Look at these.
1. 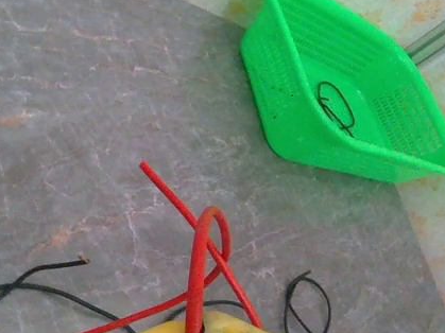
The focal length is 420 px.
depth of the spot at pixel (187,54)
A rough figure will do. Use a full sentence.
Looking through the camera, the spot at pixel (187,54) is about 20 inches away.
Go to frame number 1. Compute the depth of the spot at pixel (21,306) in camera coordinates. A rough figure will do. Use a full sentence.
The spot at pixel (21,306) sits 10 inches from the camera.
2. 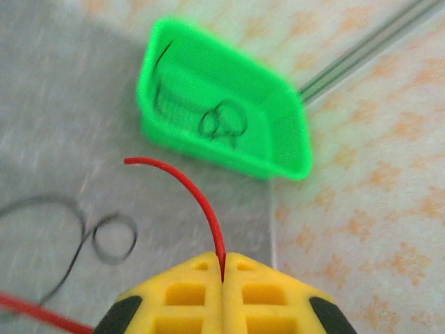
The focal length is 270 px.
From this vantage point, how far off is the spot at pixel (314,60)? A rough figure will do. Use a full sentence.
The spot at pixel (314,60) appears at a camera distance of 24 inches.
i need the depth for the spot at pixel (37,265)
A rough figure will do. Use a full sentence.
The range from the camera to the spot at pixel (37,265) is 13 inches.
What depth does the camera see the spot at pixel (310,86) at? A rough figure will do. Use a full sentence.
Looking through the camera, the spot at pixel (310,86) is about 26 inches away.
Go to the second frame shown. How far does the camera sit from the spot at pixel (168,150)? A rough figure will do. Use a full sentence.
The scene depth at the spot at pixel (168,150) is 20 inches.
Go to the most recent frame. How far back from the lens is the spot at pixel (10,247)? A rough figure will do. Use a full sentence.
The image puts the spot at pixel (10,247) at a depth of 13 inches.
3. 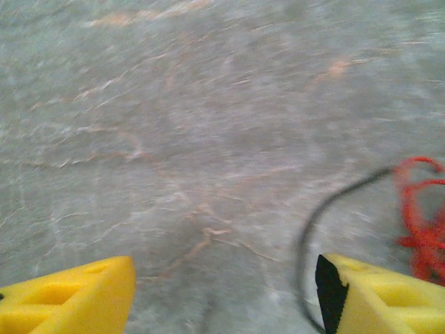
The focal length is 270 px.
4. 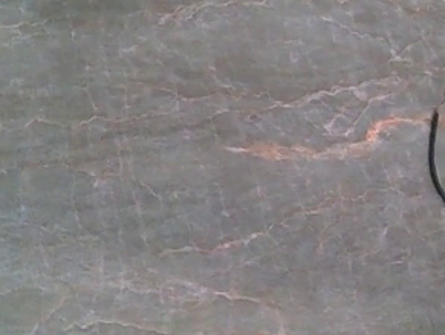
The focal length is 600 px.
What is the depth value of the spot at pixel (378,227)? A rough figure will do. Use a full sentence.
In camera coordinates, the spot at pixel (378,227) has a depth of 14 inches.
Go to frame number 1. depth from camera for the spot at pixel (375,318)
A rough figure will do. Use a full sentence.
The image puts the spot at pixel (375,318) at a depth of 19 inches.
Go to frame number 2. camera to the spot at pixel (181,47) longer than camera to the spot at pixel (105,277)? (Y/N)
Y
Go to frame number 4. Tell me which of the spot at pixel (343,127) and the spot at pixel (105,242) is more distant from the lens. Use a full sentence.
For the spot at pixel (343,127) versus the spot at pixel (105,242), the deeper object is the spot at pixel (343,127).
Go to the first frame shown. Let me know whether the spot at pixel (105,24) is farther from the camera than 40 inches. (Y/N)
N
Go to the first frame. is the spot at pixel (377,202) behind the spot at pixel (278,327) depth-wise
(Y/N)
Y
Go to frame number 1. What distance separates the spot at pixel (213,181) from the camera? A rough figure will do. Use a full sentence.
The distance from the camera to the spot at pixel (213,181) comes out to 17 inches.
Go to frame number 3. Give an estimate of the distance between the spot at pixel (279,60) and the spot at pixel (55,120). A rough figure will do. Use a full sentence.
The distance from the spot at pixel (279,60) to the spot at pixel (55,120) is 6 inches.
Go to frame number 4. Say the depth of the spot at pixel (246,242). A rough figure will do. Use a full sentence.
Relative to the camera, the spot at pixel (246,242) sits at a depth of 12 inches.
